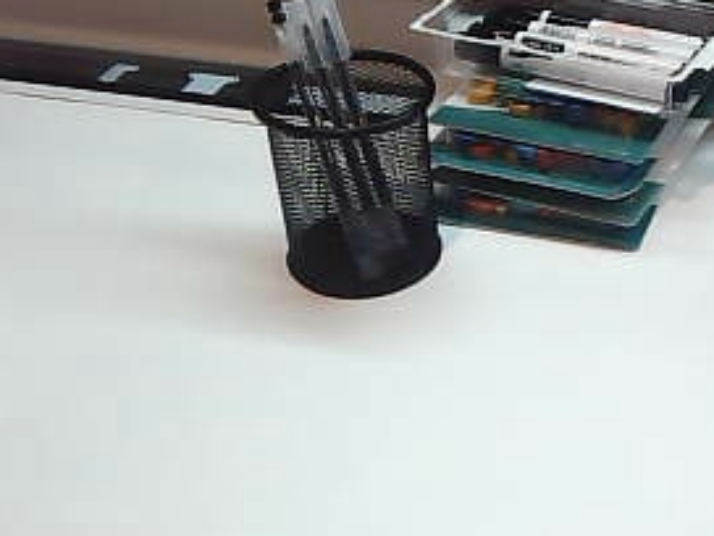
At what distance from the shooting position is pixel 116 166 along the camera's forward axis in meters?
0.773

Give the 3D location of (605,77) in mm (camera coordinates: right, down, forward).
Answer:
(136, -106, 657)

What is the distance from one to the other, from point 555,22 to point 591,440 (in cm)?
29.6

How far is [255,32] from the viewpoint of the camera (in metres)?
0.892

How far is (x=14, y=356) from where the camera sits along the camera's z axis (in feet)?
2.045

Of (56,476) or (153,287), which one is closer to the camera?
(56,476)

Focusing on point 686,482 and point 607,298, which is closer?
point 686,482

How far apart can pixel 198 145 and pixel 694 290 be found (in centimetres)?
34.0

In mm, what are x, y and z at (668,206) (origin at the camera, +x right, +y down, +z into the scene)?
(177, -36, 669)

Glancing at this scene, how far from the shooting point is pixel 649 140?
647 millimetres

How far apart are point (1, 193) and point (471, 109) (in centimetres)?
28.5

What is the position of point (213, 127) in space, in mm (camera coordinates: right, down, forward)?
(-90, -90, 804)

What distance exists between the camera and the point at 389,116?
58.6cm

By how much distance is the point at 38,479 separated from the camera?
0.545 meters

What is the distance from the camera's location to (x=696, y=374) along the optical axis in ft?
1.793

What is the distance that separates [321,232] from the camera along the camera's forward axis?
628 mm

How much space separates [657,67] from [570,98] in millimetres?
51

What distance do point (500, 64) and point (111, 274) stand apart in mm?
245

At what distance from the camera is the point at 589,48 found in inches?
26.87

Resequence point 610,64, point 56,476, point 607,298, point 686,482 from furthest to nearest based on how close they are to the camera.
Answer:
1. point 610,64
2. point 607,298
3. point 56,476
4. point 686,482

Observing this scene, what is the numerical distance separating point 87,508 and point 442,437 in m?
0.153

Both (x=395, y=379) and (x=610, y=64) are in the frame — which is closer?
(x=395, y=379)

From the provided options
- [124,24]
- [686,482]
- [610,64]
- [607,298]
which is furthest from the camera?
[124,24]
